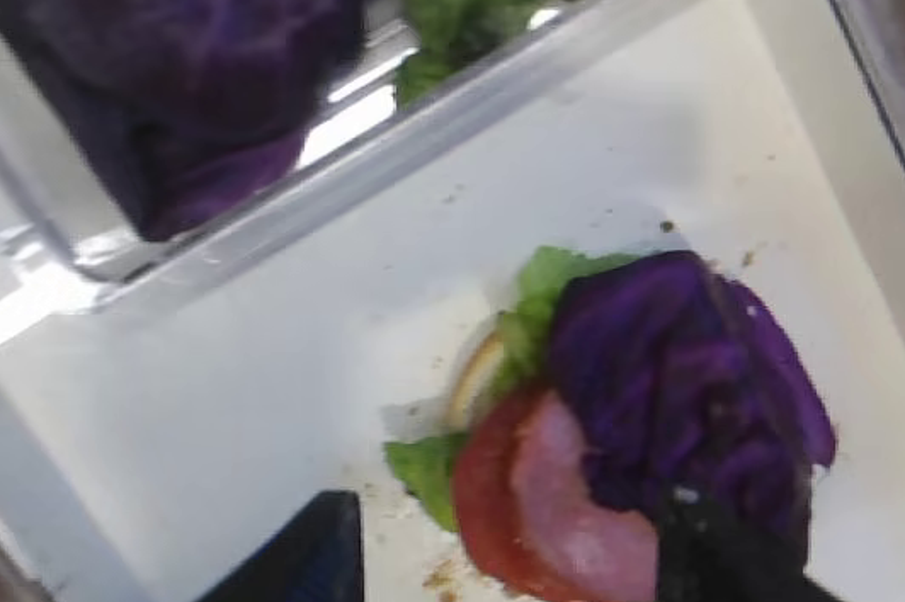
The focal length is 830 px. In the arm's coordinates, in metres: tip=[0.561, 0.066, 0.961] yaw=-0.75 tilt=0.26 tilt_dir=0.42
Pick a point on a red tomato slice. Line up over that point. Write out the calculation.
Red tomato slice: pixel (490, 524)
Spot straight below the gripper: (465, 411)
Offset right in the picture ≈ 0.005 m
Offset up in the picture ≈ -0.026 m
Picture right, in the arm's axes = (cos(yaw), sin(yaw)) = (cos(-0.75), sin(-0.75)) = (0.732, -0.682)
Picture up, in the arm's axes = (-sin(yaw), cos(yaw)) = (0.682, 0.732)
Move = offset right × picture right + offset up × picture up = 0.005 × (0.732, -0.682) + (-0.026) × (0.682, 0.732) = (-0.014, -0.022) m
New position = tip + move = (0.561, 0.066) + (-0.014, -0.022) = (0.547, 0.044) m
Distance to move = √((-0.014)² + (-0.022)²) = 0.026 m
Lined up before moving (within 0.02 m)? 0.026 ≥ 0.02, so no
